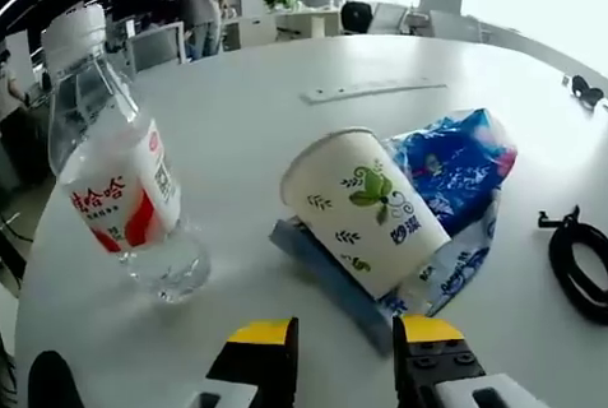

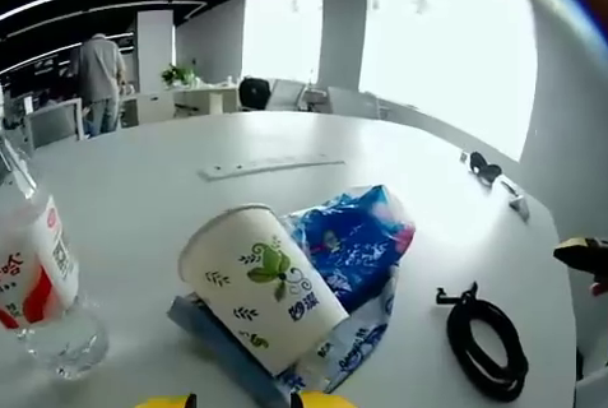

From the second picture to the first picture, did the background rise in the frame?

yes

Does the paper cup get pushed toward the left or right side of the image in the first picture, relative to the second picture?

right

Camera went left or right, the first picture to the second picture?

right

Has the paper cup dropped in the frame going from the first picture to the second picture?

yes

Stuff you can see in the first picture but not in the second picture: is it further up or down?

down

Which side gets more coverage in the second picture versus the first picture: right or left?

right

